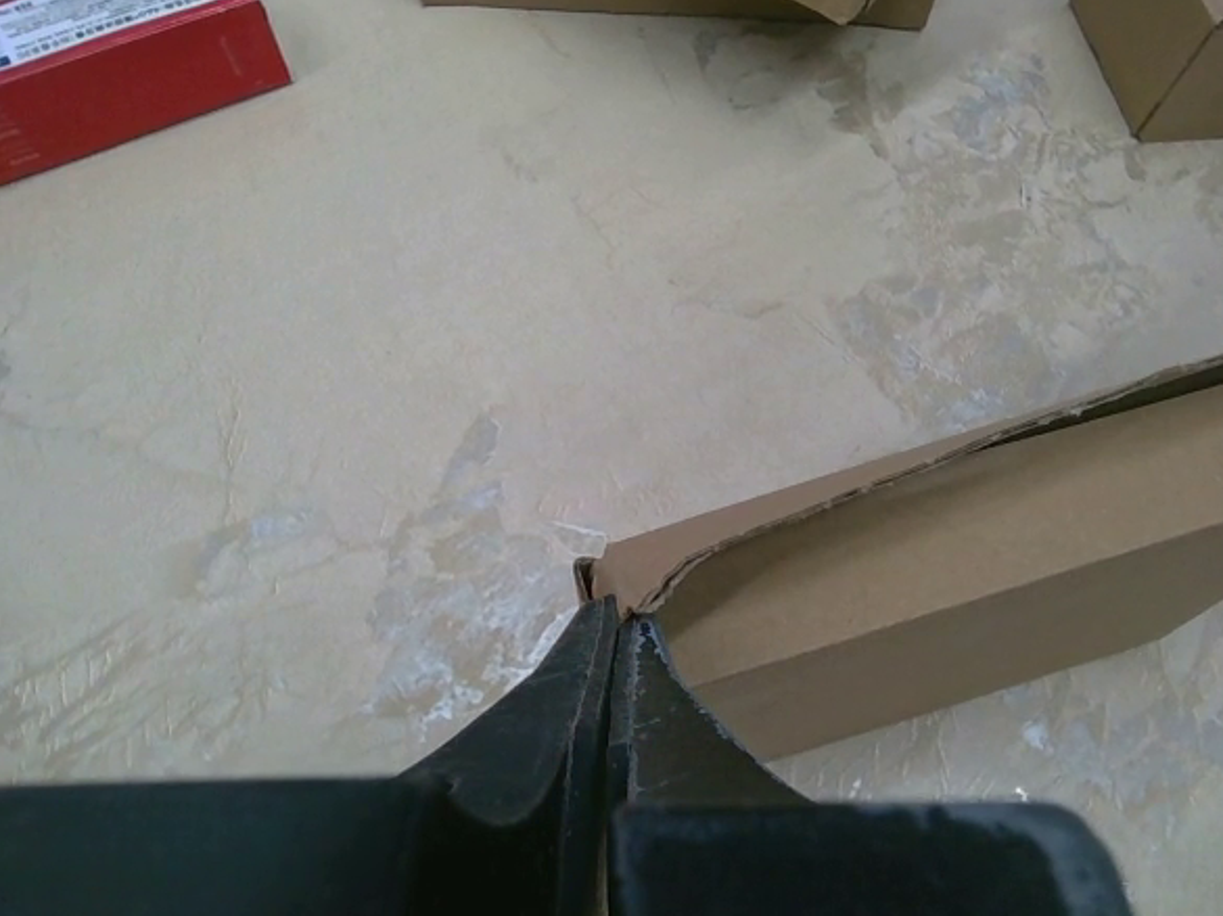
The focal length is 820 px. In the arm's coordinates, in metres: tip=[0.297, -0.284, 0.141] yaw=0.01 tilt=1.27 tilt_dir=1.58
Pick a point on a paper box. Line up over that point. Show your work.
Paper box: at (887, 590)
Where the gripper would land: (629, 733)
Gap right in the picture ≈ 0.051 m
Gap up in the picture ≈ 0.007 m
Picture right, in the arm's axes = (cos(yaw), sin(yaw)) = (cos(0.01), sin(0.01)) = (1.000, 0.010)
Picture up, in the arm's axes = (-sin(yaw), cos(yaw)) = (-0.010, 1.000)
Move = gap right * picture right + gap up * picture up = 0.051 * (1.000, 0.010) + 0.007 * (-0.010, 1.000) = (0.051, 0.008) m
Goal = tip + move = (0.297, -0.284) + (0.051, 0.008) = (0.348, -0.276) m
Length of the move = sqrt(0.051^2 + 0.008^2) = 0.052 m
Lined up to begin with (within 0.02 m)? 0.052 >= 0.02, so no
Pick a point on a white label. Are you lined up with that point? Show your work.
White label: at (55, 19)
Where the gripper would land: (629, 733)
Gap right in the picture ≈ -0.239 m
Gap up in the picture ≈ 0.273 m
Picture right, in the arm's axes = (cos(yaw), sin(yaw)) = (cos(0.01), sin(0.01)) = (1.000, 0.010)
Picture up, in the arm's axes = (-sin(yaw), cos(yaw)) = (-0.010, 1.000)
Move = gap right * picture right + gap up * picture up = -0.239 * (1.000, 0.010) + 0.273 * (-0.010, 1.000) = (-0.242, 0.271) m
Goal = tip + move = (0.297, -0.284) + (-0.242, 0.271) = (0.055, -0.013) m
Length of the move = sqrt((-0.242)^2 + 0.271^2) = 0.363 m
Lined up (within 0.02 m)? 0.363 >= 0.02, so no
